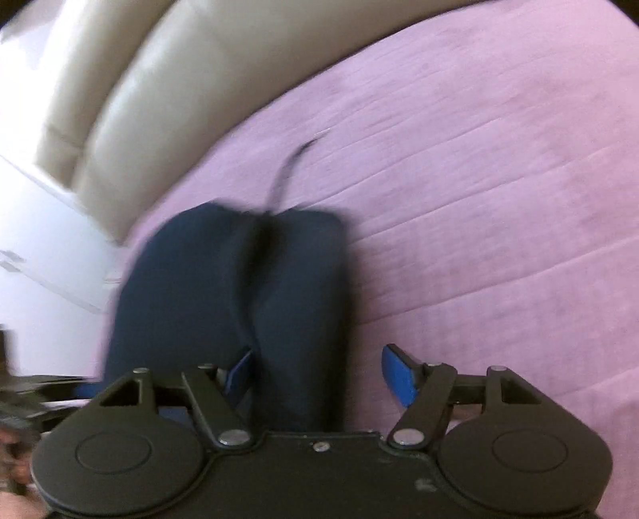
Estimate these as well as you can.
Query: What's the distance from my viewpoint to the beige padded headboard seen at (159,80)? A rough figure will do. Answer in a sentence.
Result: I'd say 0.49 m.
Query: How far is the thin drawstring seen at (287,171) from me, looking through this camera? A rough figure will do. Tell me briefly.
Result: About 0.38 m from the camera.
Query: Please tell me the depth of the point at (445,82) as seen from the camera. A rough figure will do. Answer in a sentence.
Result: The camera is 0.27 m from the point at (445,82).
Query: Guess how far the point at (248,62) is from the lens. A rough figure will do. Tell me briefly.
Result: Maybe 0.46 m.
